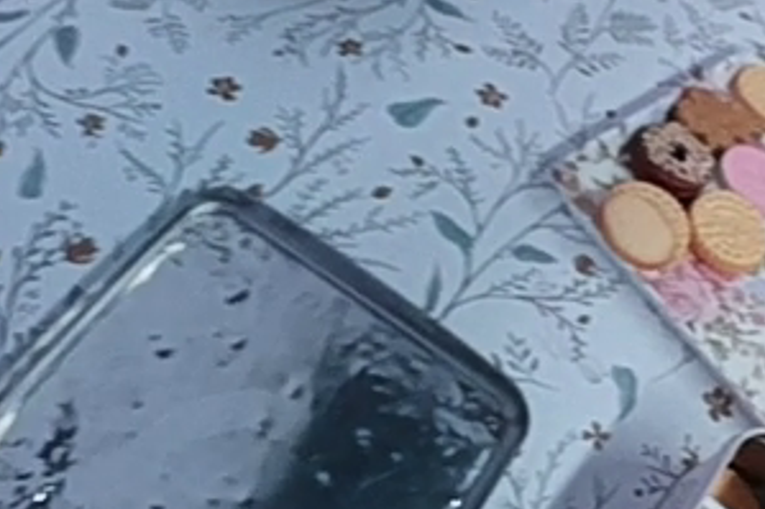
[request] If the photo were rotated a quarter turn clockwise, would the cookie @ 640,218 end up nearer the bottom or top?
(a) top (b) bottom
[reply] (b)
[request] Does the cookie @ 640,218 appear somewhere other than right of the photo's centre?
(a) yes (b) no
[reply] (b)
